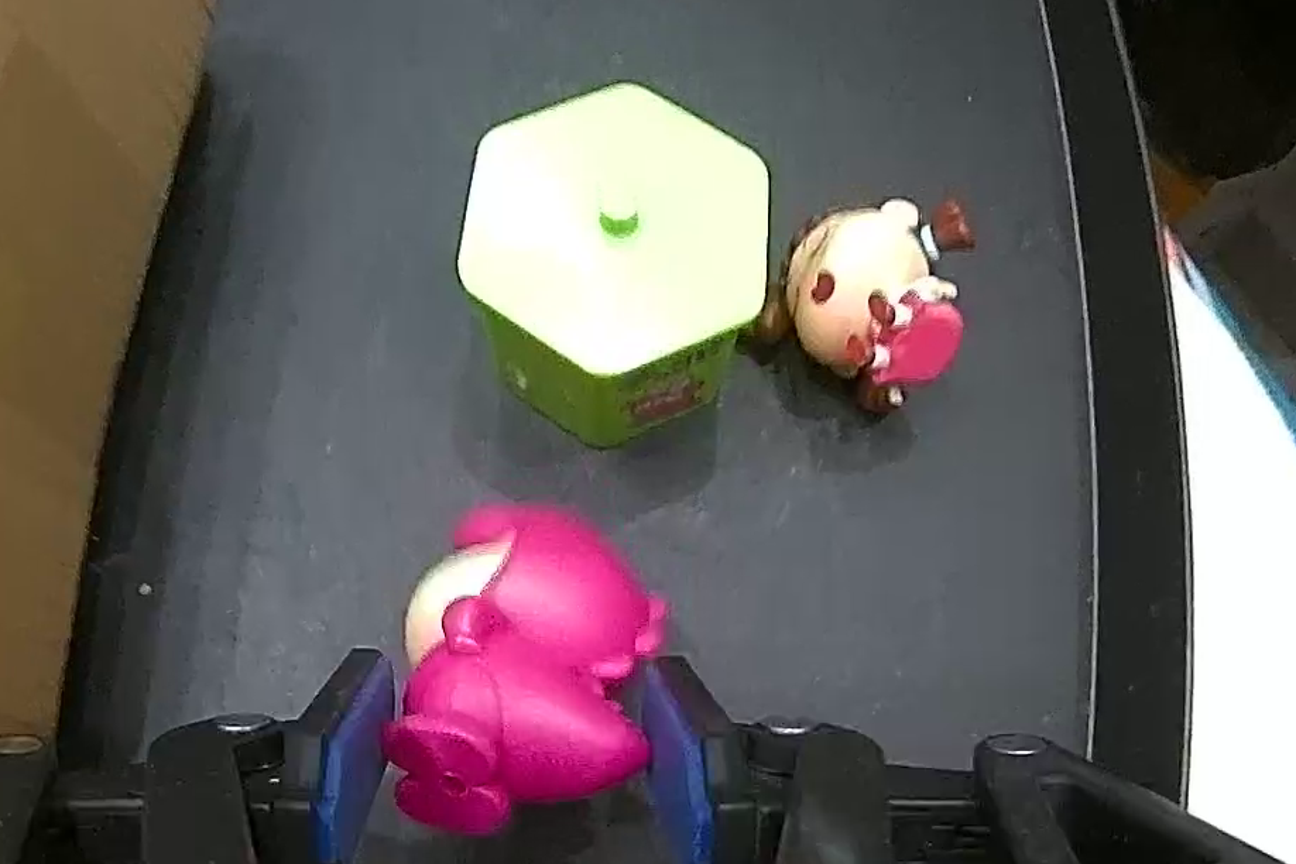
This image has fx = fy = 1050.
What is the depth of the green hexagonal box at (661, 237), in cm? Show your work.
Actual size ≈ 5.7 cm
Edge pixels: (482, 318), (769, 189)
Size in the image = √((769 − 482)² + (318 − 189)²) = 315 px
Depth = focal length × actual size / size in the image = 1050 × 5.7 / 315 = 19.0 cm
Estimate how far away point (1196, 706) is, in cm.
18.6
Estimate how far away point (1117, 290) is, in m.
0.210
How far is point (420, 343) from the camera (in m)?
0.229
